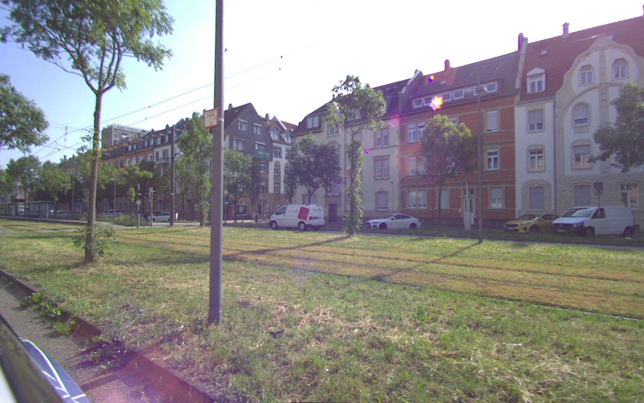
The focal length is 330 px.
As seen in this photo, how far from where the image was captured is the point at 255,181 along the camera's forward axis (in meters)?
41.0

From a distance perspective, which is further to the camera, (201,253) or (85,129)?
(201,253)

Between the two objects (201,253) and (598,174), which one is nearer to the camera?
(201,253)

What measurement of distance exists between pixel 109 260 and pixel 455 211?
31.2 meters

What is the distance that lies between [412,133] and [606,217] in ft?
69.1

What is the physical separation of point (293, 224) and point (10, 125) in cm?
1677

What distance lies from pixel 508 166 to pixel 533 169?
6.40 ft

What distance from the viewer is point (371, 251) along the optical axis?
37.9 feet

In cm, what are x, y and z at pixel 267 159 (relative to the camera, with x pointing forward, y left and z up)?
(6325, 940, 750)

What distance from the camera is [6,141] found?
16.5 metres

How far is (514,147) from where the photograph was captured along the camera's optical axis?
98.7ft

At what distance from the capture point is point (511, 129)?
1189 inches

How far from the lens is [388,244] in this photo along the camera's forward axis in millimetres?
13207

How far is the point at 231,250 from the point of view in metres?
11.9

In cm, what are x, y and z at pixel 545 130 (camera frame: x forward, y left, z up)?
(2859, -1956, 579)

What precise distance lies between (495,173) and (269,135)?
43.8 m

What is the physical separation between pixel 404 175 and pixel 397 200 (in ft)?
9.32

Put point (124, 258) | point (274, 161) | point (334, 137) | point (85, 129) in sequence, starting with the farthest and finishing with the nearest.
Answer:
point (274, 161)
point (334, 137)
point (124, 258)
point (85, 129)

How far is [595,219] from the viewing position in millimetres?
17548

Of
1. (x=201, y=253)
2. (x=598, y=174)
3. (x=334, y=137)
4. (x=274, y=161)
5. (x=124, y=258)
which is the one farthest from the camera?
(x=274, y=161)

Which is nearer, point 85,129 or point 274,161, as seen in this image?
point 85,129

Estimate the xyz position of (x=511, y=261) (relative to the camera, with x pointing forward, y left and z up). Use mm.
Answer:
(9386, -5448, -1657)

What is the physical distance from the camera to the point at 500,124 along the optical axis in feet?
101
